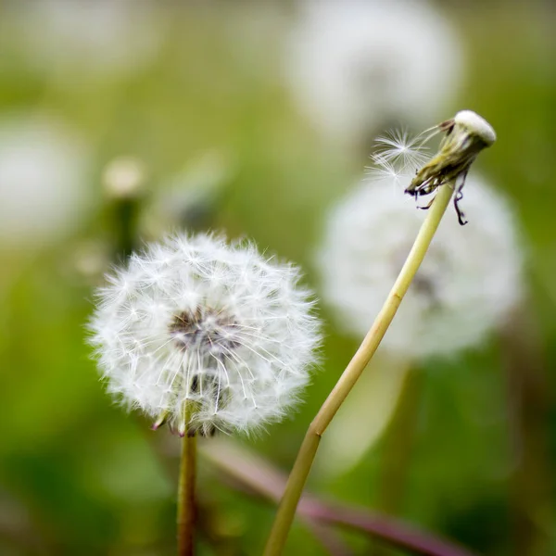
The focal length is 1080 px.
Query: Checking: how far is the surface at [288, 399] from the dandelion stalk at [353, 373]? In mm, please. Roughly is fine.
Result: 24
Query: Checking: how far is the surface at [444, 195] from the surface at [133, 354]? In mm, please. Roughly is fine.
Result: 73
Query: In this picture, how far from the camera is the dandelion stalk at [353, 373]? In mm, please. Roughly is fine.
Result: 202
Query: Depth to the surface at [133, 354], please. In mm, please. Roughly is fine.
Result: 227
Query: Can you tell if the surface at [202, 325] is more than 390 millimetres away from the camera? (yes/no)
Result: No
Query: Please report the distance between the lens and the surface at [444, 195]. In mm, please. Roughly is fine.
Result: 207
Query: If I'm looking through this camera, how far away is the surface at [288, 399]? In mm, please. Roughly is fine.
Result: 222
